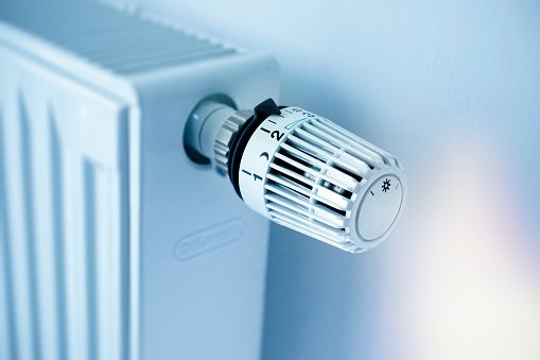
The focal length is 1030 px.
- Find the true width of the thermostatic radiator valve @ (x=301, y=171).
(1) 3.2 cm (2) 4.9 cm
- (2) 4.9 cm
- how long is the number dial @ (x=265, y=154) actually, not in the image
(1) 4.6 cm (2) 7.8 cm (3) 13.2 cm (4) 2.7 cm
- (1) 4.6 cm
